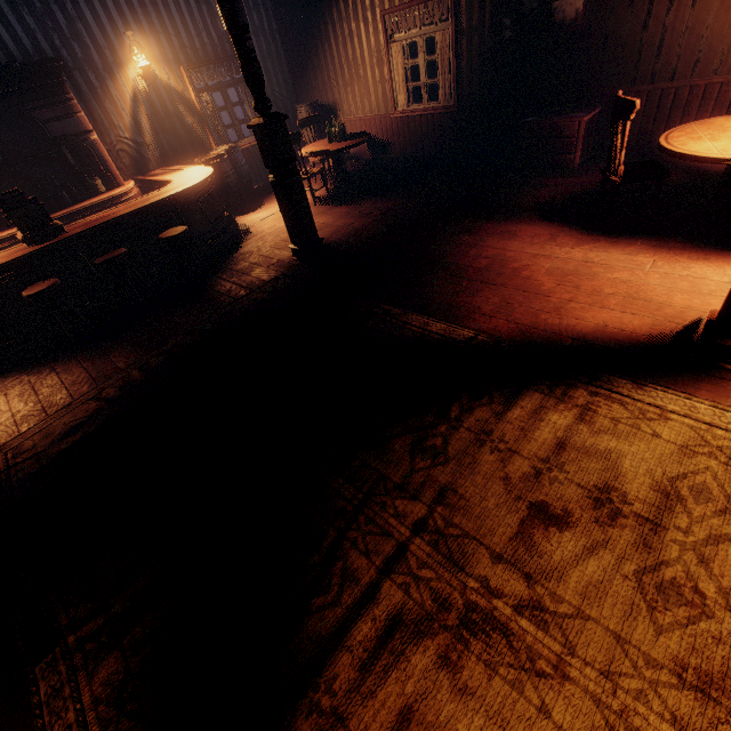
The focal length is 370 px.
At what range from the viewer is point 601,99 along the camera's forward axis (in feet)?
18.0

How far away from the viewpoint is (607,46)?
512 cm

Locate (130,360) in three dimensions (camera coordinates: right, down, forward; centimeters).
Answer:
(-258, -6, 402)

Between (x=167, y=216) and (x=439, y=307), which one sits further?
(x=167, y=216)

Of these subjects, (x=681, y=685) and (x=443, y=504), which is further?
(x=443, y=504)

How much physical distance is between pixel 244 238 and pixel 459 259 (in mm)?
3918

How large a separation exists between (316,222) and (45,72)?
4794 mm

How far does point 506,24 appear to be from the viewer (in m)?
5.69

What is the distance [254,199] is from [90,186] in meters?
2.97

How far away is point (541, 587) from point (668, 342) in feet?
6.90

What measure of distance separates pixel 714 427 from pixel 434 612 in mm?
1905

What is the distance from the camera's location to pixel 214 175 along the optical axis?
723cm

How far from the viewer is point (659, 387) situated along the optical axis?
2.39 metres

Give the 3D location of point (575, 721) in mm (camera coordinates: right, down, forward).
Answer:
(781, 1326, 1362)

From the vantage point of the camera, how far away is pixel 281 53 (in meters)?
8.70

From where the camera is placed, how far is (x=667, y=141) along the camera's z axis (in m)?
3.50

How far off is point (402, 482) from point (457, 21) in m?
7.64

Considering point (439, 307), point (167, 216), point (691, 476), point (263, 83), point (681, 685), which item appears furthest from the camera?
point (167, 216)

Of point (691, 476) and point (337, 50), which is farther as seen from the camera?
point (337, 50)

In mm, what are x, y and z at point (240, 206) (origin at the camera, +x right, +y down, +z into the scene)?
(-2661, -3390, 7777)

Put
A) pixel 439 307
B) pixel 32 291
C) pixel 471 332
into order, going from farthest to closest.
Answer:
1. pixel 32 291
2. pixel 439 307
3. pixel 471 332

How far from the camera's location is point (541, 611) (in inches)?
64.0

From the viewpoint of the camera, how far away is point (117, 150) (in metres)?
7.08
